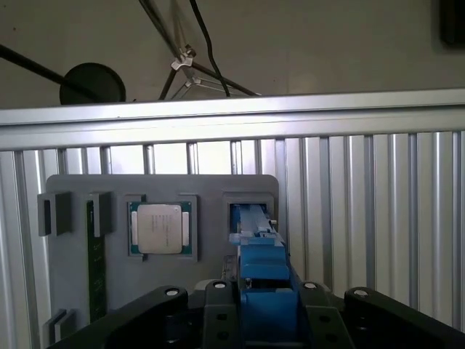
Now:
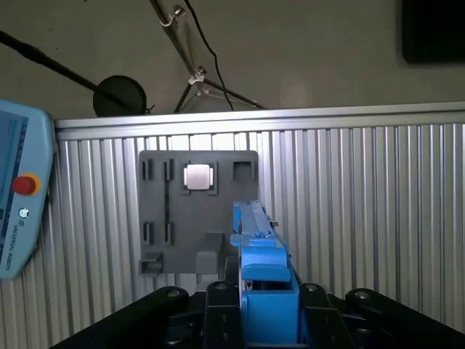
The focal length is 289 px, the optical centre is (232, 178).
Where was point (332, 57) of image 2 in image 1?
[352, 41]
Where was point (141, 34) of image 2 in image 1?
[118, 13]
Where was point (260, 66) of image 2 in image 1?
[264, 52]
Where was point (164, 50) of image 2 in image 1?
[147, 33]
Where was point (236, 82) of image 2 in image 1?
[235, 72]
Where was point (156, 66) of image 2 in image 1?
[137, 52]
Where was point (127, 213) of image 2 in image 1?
[27, 294]
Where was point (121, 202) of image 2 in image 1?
[16, 274]
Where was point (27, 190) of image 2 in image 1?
out of view
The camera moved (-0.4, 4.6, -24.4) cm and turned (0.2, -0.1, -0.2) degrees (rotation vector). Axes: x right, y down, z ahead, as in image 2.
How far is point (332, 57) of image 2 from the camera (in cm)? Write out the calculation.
Same point in image 1: (352, 41)
Lens distortion: small
Without the rotation = (352, 41) rotated by (-0.2, 0.1, 0.2) degrees = (353, 43)
Parallax in x = 353 - 332 = 21 px
Pixels from centre = 353 - 232 = 121 px
Depth = (focal length * move right - pixels from centre * move ahead) / parallax = (289 * (-0.4) - 121 * (-24.4)) / 21 = (-115.6 - (-2952.4)) / 21 = 2836.8 / 21 = 135.1 cm
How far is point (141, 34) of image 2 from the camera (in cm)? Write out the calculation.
Same point in image 1: (118, 13)
Lens distortion: small
Without the rotation = (118, 13) rotated by (-0.2, 0.1, 0.2) degrees = (119, 14)
Parallax in x = 119 - 141 = -22 px
Pixels from centre = 119 - 232 = -113 px
Depth = (focal length * move right - pixels from centre * move ahead) / parallax = (289 * (-0.4) - (-113) * (-24.4)) / (-22) = (-115.6 - 2757.2) / (-22) = -2872.8 / (-22) = 130.6 cm
